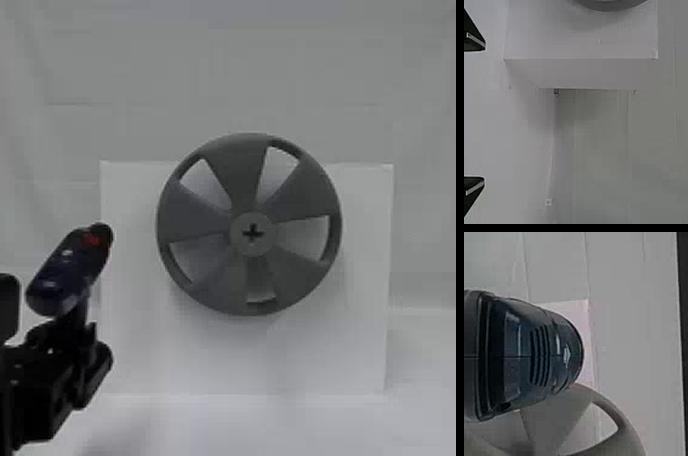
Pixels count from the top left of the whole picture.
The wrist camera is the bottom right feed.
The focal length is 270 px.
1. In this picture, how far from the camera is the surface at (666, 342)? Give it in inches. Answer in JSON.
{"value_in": 45.3}
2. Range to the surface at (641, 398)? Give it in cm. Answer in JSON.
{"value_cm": 113.1}
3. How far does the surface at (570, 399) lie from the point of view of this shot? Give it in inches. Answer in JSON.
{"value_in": 13.8}
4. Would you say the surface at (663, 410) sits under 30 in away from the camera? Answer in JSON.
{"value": false}
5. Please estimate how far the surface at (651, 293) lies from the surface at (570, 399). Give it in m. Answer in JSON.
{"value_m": 0.861}
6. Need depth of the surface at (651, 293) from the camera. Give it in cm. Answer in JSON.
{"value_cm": 111.8}
